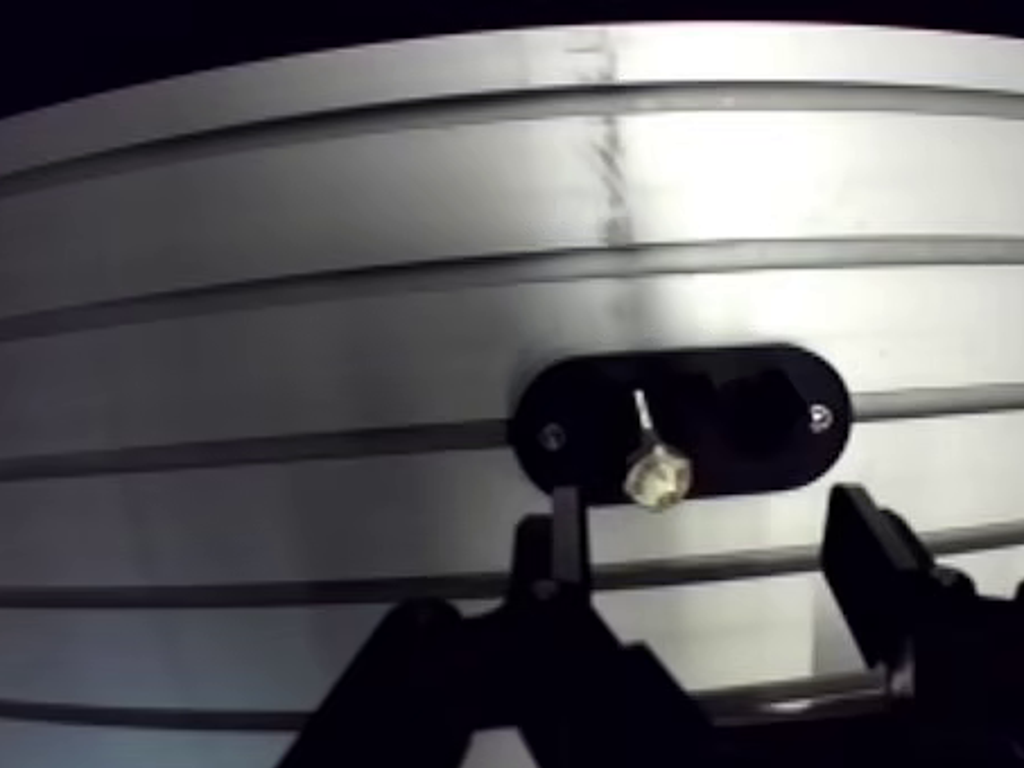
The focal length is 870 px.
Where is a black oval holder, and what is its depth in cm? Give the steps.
Position in the image: (735, 423)
Edge pixels: (507, 437), (852, 414)
Size in pixels = √((852 − 507)² + (437 − 414)²) = 346 px
True size ≈ 10.6 cm
Depth = focal length × true size ÷ size in pixels = 870 × 10.6 ÷ 346 = 26.7 cm
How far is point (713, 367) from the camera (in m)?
0.26
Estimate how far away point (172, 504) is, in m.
0.27
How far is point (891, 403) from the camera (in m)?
0.27
